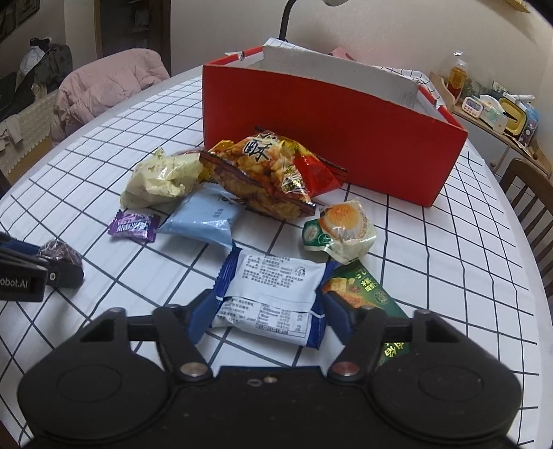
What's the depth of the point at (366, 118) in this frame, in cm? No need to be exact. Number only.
21
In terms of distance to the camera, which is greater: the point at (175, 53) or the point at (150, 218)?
point at (175, 53)
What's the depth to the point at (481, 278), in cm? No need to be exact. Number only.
21
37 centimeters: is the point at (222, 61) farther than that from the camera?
no
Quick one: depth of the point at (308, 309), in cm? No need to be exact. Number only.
15
